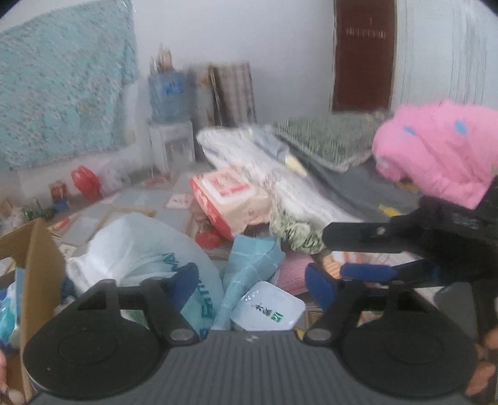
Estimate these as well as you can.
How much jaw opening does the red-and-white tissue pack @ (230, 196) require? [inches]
My estimate is 4.3 in.

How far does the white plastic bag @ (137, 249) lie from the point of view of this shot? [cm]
About 22.8 cm.

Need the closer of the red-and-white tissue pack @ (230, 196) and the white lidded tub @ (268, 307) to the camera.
The nearer one is the white lidded tub.

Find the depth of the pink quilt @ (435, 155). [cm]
45.9 cm, roughly.

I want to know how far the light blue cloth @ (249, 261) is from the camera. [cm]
About 27.0 cm.

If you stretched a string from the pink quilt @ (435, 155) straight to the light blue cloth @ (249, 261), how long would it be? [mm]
It comes to 566 mm.

